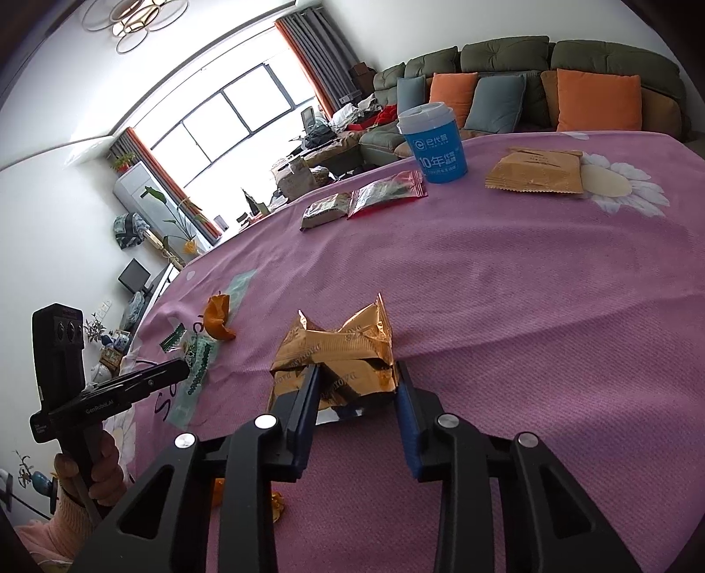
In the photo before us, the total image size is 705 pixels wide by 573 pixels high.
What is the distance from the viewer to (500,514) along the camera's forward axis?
0.07 metres

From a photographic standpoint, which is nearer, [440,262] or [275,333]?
[440,262]

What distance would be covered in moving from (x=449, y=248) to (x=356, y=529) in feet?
0.56

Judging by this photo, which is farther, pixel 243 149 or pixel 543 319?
pixel 243 149

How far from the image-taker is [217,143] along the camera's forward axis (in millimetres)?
3633

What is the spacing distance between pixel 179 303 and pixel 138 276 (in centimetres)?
274.2

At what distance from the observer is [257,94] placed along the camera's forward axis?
10.939 feet

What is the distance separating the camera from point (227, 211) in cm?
385.4

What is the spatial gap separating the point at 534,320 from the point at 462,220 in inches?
3.98

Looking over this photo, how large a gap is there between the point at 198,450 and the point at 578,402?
14.0 centimetres

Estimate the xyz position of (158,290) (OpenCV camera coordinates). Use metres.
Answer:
(-1.895, -0.144, 2.104)

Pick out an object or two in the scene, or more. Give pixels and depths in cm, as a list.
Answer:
- green wrapper (198,357): 23.0 cm
- brown wrapper (324,212): 27.9 cm
- blue paper cup (436,148): 20.9 cm
- crumpled gold wrapper (339,353): 11.3 cm
- red-edged wrapper (388,190): 25.7 cm
- tan packet (536,170): 17.2 cm

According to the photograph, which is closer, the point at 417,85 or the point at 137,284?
the point at 417,85

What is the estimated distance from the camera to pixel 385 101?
83.44 inches

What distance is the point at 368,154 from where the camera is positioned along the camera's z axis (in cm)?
197.9

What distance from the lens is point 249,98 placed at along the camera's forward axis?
131.17 inches

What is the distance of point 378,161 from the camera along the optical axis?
1.88 m

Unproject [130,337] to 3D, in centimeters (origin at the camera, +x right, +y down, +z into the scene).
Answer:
(-180.4, 26.1, 160.3)
